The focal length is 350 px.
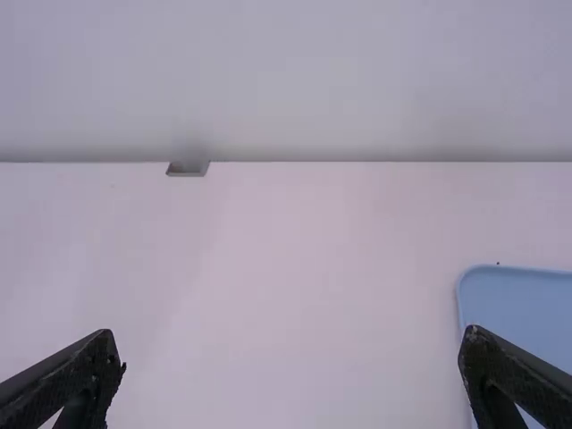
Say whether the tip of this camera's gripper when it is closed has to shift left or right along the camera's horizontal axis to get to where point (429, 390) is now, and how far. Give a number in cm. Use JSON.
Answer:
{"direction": "right", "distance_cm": 12.7}

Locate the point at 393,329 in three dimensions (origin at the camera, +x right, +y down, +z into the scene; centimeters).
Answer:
(10.6, 11.0, 34.9)

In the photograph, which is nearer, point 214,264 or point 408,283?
point 408,283

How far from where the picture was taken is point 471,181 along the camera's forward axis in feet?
1.48

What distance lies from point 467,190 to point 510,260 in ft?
0.35

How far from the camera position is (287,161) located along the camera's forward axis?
1.800 feet

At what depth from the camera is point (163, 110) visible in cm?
50.4

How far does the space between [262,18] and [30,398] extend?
41.7 centimetres

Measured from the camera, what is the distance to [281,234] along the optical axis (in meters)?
0.44

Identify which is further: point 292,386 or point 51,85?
point 51,85

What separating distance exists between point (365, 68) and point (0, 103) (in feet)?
1.78

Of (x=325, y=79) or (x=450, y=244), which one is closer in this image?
(x=450, y=244)

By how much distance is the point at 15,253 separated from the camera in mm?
467

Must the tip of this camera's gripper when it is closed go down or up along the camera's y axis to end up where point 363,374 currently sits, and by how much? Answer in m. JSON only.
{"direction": "down", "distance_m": 0.111}

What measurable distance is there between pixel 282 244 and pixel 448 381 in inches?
8.72

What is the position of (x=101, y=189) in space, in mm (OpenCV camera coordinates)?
(-281, -44, 527)

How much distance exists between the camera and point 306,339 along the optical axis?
353 millimetres

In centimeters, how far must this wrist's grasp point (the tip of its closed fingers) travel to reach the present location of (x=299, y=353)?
26.9

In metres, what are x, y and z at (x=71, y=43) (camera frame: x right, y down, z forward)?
(-0.276, -0.224, 0.442)

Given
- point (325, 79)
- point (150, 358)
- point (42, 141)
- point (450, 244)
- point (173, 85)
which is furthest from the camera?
point (42, 141)

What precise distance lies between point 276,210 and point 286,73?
173mm

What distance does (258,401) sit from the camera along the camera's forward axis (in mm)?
323

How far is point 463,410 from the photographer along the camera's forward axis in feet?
0.98

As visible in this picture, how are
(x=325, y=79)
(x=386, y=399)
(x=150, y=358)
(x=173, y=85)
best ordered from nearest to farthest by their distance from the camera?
(x=386, y=399)
(x=150, y=358)
(x=325, y=79)
(x=173, y=85)

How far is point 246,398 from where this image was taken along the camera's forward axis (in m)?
0.33

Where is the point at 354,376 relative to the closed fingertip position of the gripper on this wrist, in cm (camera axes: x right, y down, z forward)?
(6.2, 11.3, 23.1)

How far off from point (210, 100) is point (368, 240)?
0.935 ft
